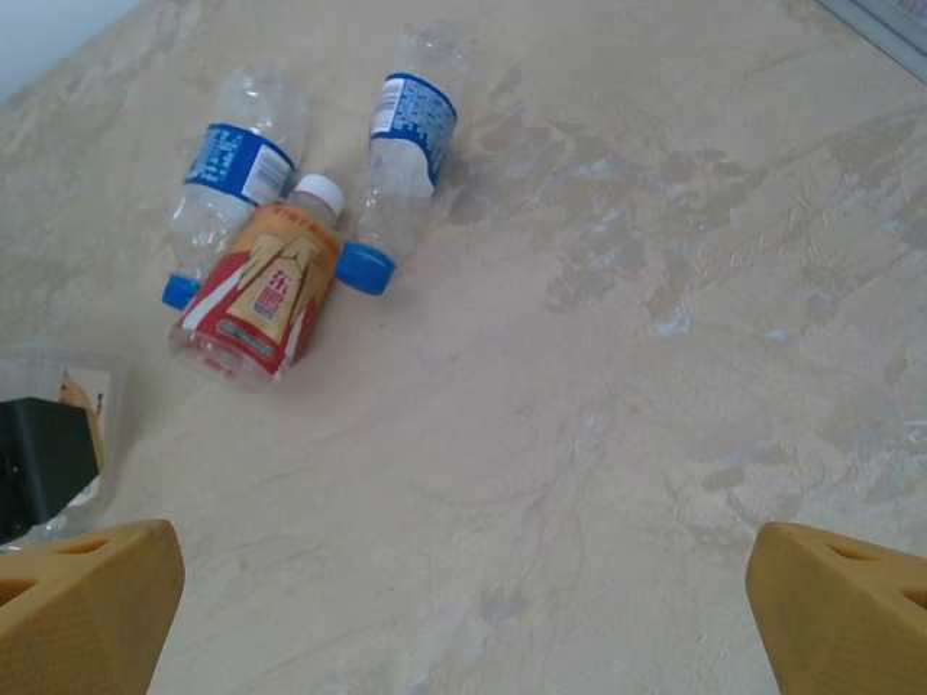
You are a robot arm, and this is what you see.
from the fingertips to the blue label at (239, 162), what's the x, y, z offset in inches? axes are x right, y down, z forward.
[-5.2, -5.6, 9.5]
